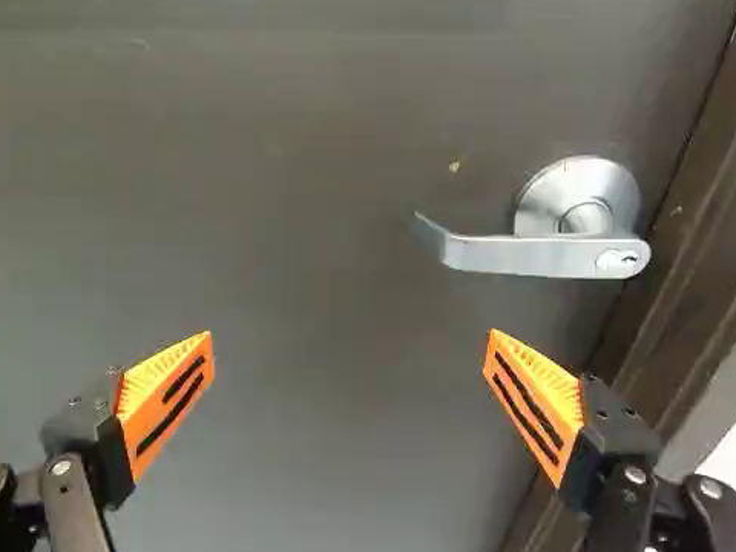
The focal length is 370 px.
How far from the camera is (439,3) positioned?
0.221 metres

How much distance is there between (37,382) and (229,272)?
32.0cm

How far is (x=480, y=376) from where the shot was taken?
1.249 ft

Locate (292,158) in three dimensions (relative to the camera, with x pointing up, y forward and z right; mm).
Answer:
(90, 272, -59)

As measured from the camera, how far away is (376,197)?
0.285 m

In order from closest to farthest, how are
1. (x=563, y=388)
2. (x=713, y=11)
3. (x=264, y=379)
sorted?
(x=563, y=388) < (x=713, y=11) < (x=264, y=379)

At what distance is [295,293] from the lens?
1.101ft

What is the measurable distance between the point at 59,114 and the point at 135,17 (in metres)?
0.102

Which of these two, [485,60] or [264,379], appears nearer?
[485,60]

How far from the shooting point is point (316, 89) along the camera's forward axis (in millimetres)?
247

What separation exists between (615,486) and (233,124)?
11.17 inches

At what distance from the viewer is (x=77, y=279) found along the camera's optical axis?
337 mm

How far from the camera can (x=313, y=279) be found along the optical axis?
0.327 meters

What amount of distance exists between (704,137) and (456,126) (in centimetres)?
15.8

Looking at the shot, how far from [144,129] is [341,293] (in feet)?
0.680

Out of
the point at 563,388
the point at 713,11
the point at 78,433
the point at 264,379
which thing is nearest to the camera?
the point at 78,433

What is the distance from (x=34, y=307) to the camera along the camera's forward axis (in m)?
0.358

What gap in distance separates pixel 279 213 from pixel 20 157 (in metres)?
0.223

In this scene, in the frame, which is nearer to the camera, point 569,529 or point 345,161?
point 345,161

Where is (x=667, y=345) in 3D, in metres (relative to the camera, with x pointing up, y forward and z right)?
(-0.051, 0.289, 0.221)

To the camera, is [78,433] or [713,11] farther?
[713,11]

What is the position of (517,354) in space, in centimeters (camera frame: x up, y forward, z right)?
(-3.3, 16.3, 6.3)

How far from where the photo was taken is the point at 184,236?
308mm
